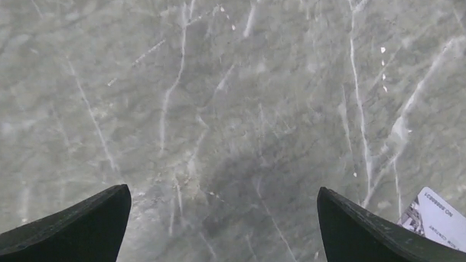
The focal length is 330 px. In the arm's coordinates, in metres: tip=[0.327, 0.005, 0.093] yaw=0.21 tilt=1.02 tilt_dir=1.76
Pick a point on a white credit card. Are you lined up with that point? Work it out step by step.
White credit card: at (431, 218)
Where the gripper would land if it went straight down: (223, 196)
Error right in the picture ≈ 0.147 m
Error up in the picture ≈ -0.015 m
Picture right, in the arm's axes = (cos(yaw), sin(yaw)) = (cos(0.21), sin(0.21)) = (0.978, 0.208)
Picture up, in the arm's axes = (-sin(yaw), cos(yaw)) = (-0.208, 0.978)
Move = error right × picture right + error up × picture up = 0.147 × (0.978, 0.208) + (-0.015) × (-0.208, 0.978) = (0.147, 0.016) m
Target = tip + move = (0.327, 0.005) + (0.147, 0.016) = (0.474, 0.021) m
Length of the move = √(0.147² + 0.016²) = 0.148 m
Lined up (within 0.02 m)? 0.148 ≥ 0.02, so no
